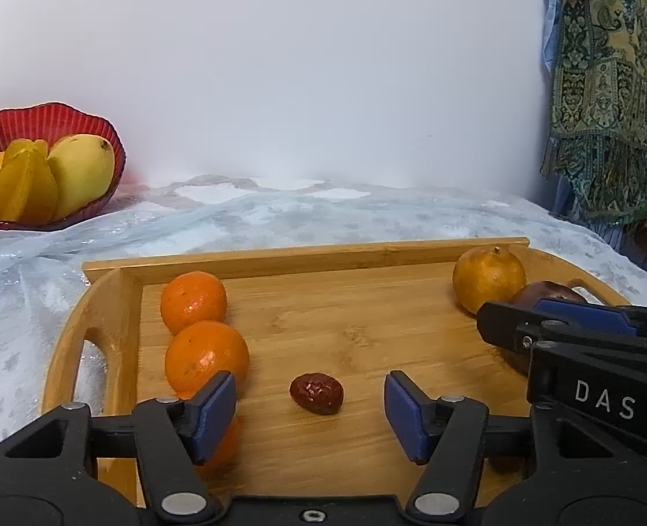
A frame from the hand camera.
The red date @ (317, 393) — depth? approx. 19.9 cm
Which is nearer to the camera, would you say: the wooden tray @ (343, 332) or pixel (313, 102)? the wooden tray @ (343, 332)
Is pixel (303, 129) or pixel (320, 503) the nearer one? pixel (320, 503)
Pixel (618, 22) vs pixel (642, 276), which is nearer the lens? pixel (642, 276)
How far does pixel (5, 10) lie from the point of view of this shot? approx. 40.3 cm
Need depth of pixel (366, 209) from the camera. approx. 49.6 cm
need distance the red date @ (317, 393) to pixel (313, 102) approx. 50.1 cm
